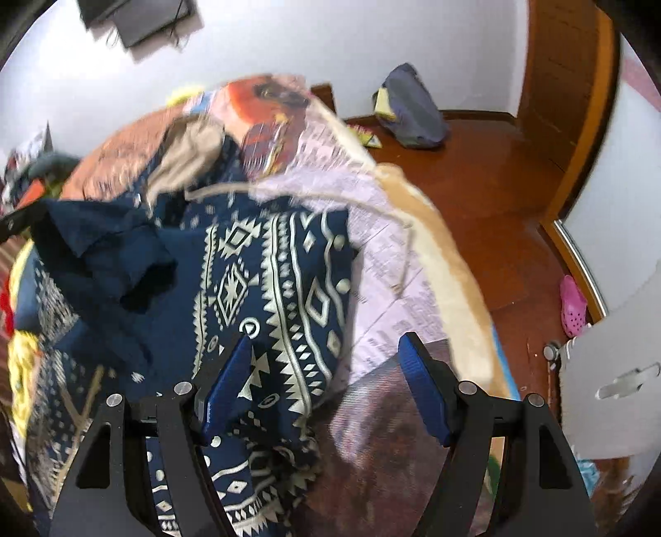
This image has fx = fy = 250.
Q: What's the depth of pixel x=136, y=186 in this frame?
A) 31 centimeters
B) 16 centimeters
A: A
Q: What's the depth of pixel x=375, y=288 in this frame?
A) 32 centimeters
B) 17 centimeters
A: B
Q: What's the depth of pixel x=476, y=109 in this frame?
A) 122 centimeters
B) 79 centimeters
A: A
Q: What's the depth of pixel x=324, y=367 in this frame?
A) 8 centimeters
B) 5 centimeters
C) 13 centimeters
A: C
